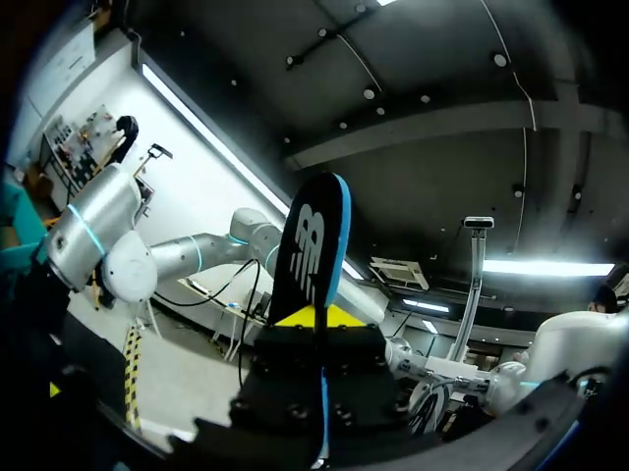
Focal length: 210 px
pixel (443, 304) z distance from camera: 4.13 m.
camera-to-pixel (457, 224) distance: 2.76 m.
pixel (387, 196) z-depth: 3.11 m.
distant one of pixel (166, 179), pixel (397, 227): Pixel (397, 227).
